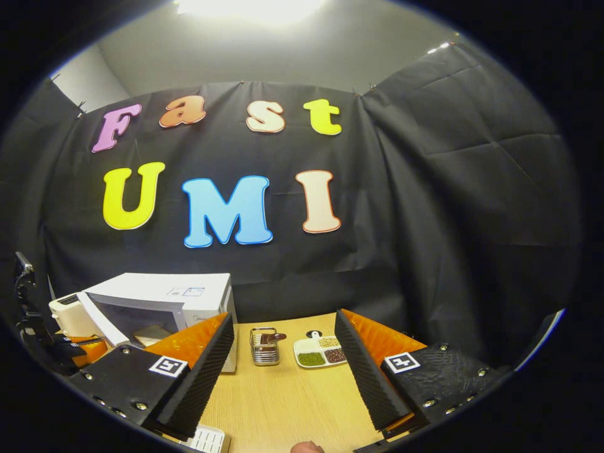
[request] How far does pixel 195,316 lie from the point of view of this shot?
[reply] 326 mm
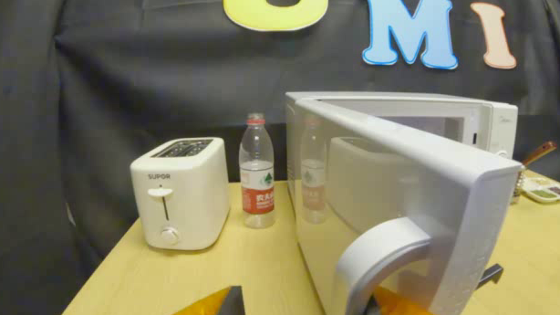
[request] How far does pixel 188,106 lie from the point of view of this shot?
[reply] 748 mm
